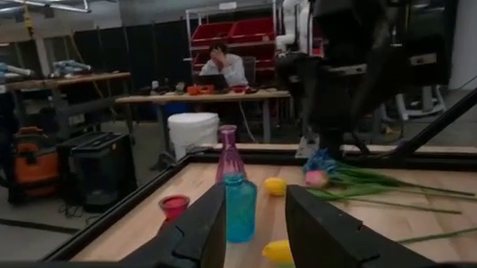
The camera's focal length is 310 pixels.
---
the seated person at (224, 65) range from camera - 3.27 metres
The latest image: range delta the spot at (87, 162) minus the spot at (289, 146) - 1.53 metres
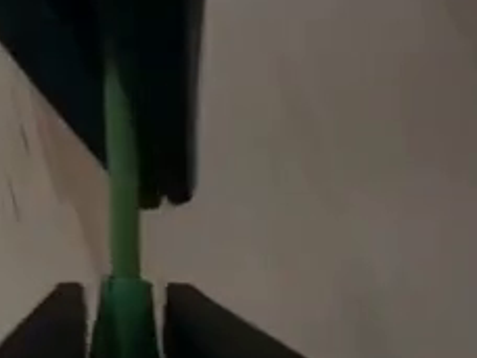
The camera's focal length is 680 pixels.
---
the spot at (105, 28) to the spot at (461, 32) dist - 0.14 metres
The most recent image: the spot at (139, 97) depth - 0.11 metres
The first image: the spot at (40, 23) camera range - 5.04 metres
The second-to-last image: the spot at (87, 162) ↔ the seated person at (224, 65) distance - 1.64 metres
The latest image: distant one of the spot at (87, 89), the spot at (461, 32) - The spot at (461, 32)
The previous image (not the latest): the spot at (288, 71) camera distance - 0.41 metres
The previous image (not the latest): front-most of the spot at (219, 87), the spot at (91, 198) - The spot at (91, 198)
